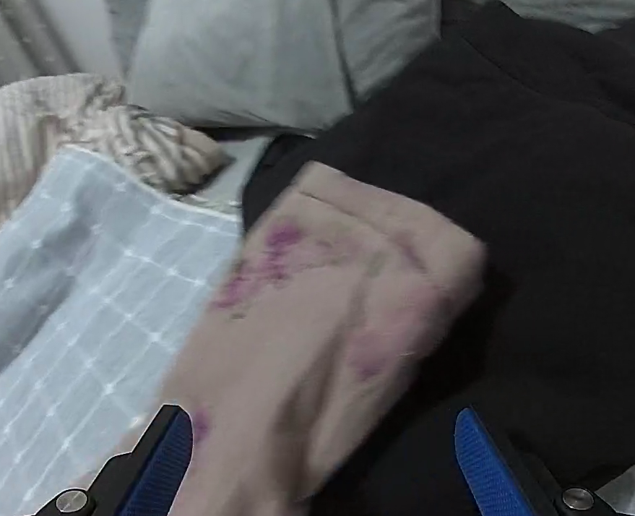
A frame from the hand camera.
Query: Is pixel (207, 182) or the pillow located at (279, 2) the nearer one?
Result: the pillow located at (279, 2)
Query: what is distance of pixel (190, 108) to the camera
(in centimeters)
Result: 74.3 centimetres
Query: Is pixel (29, 63) farther from the camera than pixel (415, 484), or is it the other way around?
Result: pixel (29, 63)
Query: Give me the range from the camera to pixel (482, 60). (in centimeters)
Result: 21.8 centimetres
Query: What's the z-distance of pixel (466, 378) from the camera (centimeters)?
Result: 14.6 centimetres
Query: Report the depth value at pixel (163, 468). (in centimeters)
Result: 8.4 centimetres
